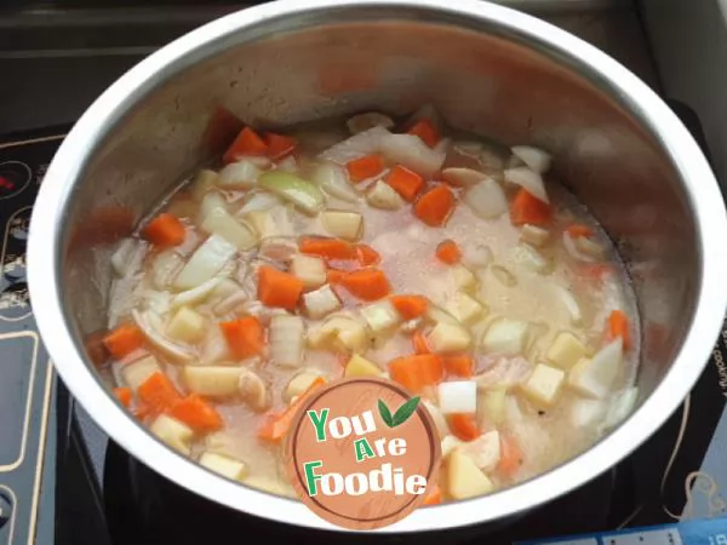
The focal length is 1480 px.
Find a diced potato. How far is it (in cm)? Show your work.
Pixel: (212, 379)
Edges: (183, 378), (239, 382)
Size in pixels = sqrt((239 - 183)^2 + (382 - 378)^2) = 56 px
True size ≈ 2.0 cm
Depth = focal length * true size / size in pixels = 1480 * 2.0 / 56 = 52.9 cm
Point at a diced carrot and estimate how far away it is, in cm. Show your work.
Pixel: (286, 417)
Edges: (262, 439), (322, 378)
Size in pixels = sqrt((322 - 262)^2 + (439 - 378)^2) = 86 px
True size ≈ 3.0 cm
Depth = focal length * true size / size in pixels = 1480 * 3.0 / 86 = 51.6 cm
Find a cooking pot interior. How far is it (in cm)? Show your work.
Pixel: (395, 85)
Edges: (109, 124), (676, 172)
Size in pixels = sqrt((676 - 109)^2 + (172 - 124)^2) = 569 px
True size ≈ 22.1 cm
Depth = focal length * true size / size in pixels = 1480 * 22.1 / 569 = 57.5 cm
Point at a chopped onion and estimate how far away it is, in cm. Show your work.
Pixel: (356, 145)
Edges: (324, 159), (389, 132)
Size in pixels = sqrt((389 - 324)^2 + (159 - 132)^2) = 70 px
True size ≈ 2.9 cm
Depth = focal length * true size / size in pixels = 1480 * 2.9 / 70 = 61.3 cm
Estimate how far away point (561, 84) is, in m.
0.570
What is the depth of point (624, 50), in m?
0.671
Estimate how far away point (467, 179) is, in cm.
60.4
